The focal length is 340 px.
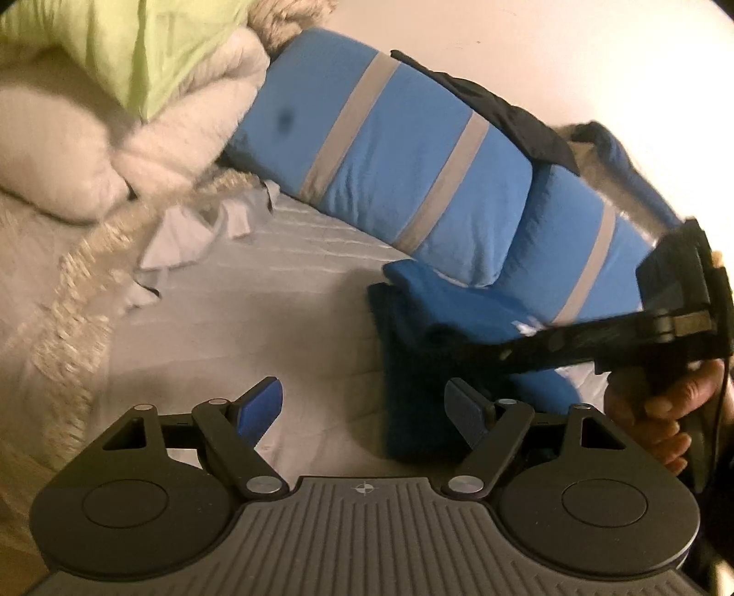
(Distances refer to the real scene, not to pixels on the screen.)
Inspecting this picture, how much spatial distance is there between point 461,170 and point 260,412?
55.7 cm

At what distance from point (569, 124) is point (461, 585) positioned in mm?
1064

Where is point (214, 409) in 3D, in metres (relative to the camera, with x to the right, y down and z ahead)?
(-0.045, 0.030, 0.092)

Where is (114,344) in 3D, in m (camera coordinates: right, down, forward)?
(-0.188, 0.028, 0.207)

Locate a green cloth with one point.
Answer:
(160, 41)

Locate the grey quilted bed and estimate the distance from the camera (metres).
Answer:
[239,321], 0.295 metres

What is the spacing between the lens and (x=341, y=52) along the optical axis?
47.0 cm

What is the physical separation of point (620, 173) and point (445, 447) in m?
0.75

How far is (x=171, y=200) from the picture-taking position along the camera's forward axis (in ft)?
1.15

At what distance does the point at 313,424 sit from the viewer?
243mm

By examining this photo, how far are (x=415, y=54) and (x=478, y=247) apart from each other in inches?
23.22

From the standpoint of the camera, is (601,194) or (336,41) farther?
(601,194)

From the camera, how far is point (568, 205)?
1.895ft

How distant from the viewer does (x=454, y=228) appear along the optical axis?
0.58m

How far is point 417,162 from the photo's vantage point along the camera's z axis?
534 mm

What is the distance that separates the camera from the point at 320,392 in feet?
0.89

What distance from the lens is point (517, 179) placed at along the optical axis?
0.58m

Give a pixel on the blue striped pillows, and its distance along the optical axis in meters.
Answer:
(390, 151), 0.524 meters

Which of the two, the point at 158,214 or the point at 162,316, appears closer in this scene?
the point at 162,316

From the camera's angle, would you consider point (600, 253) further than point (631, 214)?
No

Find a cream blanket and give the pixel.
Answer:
(55,151)
